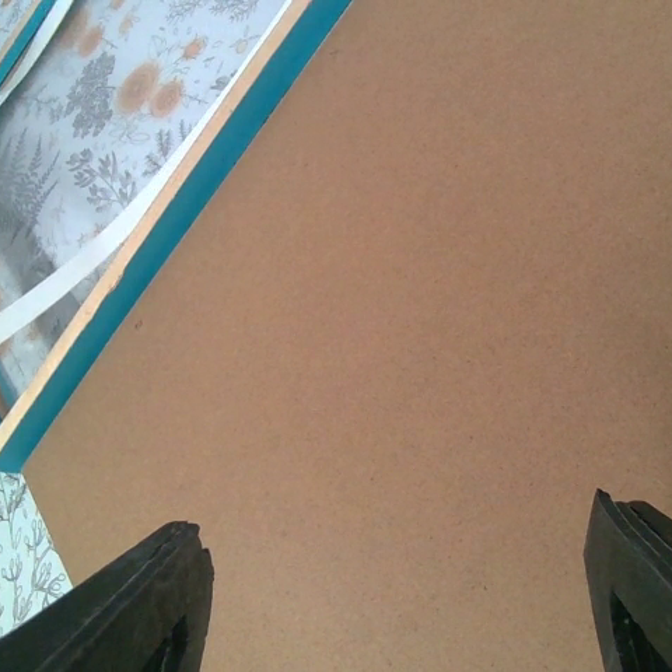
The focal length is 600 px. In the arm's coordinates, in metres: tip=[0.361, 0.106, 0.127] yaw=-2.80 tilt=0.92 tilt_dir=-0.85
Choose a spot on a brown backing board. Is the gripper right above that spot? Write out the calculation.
Brown backing board: pixel (401, 363)
Going straight down, the gripper lands at: (560, 573)
Offset right in the picture ≈ -0.054 m
Offset up in the picture ≈ 0.079 m
Picture right, in the arm's axes = (cos(yaw), sin(yaw)) = (cos(-2.80), sin(-2.80)) = (-0.942, -0.335)
Picture up, in the arm's axes = (-sin(yaw), cos(yaw)) = (0.335, -0.942)
Move = offset right * picture right + offset up * picture up = -0.054 * (-0.942, -0.335) + 0.079 * (0.335, -0.942) = (0.077, -0.056) m
Target = tip + move = (0.361, 0.106) + (0.077, -0.056) = (0.438, 0.050) m
Length of the move = sqrt(0.077^2 + (-0.056)^2) = 0.095 m
Lined up (within 0.02 m)? 0.095 >= 0.02, so no
